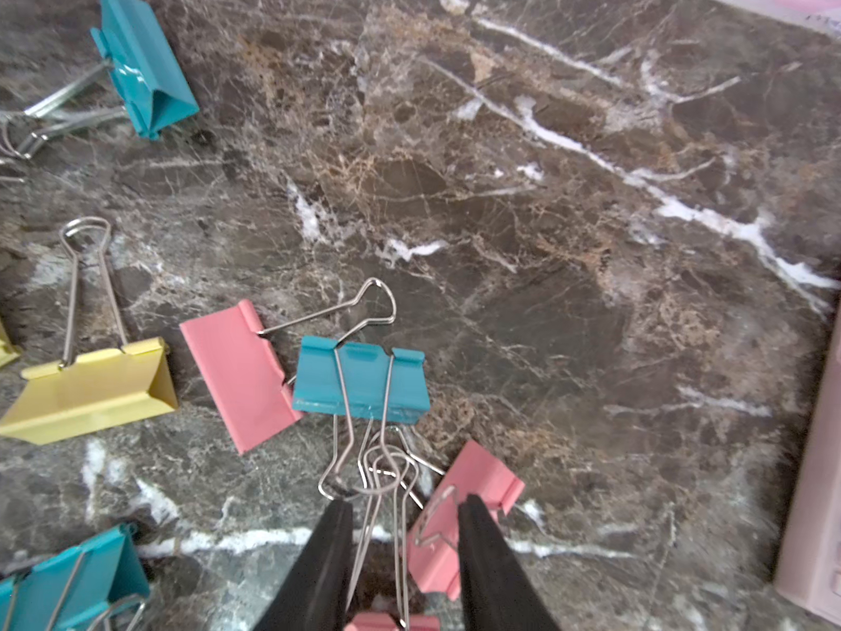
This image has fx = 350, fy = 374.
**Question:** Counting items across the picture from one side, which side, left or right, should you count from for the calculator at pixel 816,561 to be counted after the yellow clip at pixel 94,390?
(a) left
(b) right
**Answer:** a

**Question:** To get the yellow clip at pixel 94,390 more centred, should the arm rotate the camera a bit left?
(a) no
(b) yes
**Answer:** b

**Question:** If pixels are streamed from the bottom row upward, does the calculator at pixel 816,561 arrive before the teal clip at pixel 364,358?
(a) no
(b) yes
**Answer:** b

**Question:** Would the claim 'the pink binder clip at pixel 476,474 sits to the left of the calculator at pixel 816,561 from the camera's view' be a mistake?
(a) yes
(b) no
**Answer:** b

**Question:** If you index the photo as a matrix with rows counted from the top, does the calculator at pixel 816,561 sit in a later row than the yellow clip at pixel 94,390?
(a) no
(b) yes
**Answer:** b

